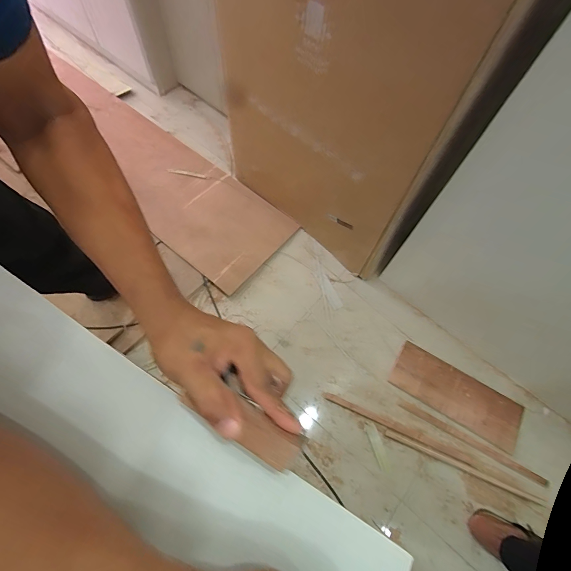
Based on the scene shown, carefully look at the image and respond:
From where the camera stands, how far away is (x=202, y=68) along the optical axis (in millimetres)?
1544

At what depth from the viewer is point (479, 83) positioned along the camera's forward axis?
59.5cm

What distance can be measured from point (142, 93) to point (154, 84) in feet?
0.322

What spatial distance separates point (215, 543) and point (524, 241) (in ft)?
2.908

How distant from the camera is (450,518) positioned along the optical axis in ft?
3.109

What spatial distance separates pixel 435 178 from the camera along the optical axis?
838 mm

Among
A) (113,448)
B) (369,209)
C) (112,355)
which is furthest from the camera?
(369,209)

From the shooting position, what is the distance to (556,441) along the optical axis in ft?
3.417

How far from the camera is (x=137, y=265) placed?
0.287m

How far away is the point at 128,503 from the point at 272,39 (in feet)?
3.412

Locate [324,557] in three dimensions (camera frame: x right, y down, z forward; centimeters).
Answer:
(2.8, 19.9, 23.1)

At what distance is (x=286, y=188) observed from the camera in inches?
49.04

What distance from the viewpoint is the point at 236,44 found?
0.959 m

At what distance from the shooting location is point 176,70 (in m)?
1.636

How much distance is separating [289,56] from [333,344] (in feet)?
2.965

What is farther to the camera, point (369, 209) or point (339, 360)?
point (339, 360)

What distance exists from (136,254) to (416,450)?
106.5cm

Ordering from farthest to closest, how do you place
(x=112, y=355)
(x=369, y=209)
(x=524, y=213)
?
1. (x=369, y=209)
2. (x=524, y=213)
3. (x=112, y=355)

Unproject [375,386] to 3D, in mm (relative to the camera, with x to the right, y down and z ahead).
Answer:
(313, 351, 1098)

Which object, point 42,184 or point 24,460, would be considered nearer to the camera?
point 24,460

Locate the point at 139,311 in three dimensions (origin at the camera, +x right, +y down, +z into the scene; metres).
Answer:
(-0.128, 0.023, 0.277)

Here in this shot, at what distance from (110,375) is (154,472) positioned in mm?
90

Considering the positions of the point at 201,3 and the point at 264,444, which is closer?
the point at 264,444
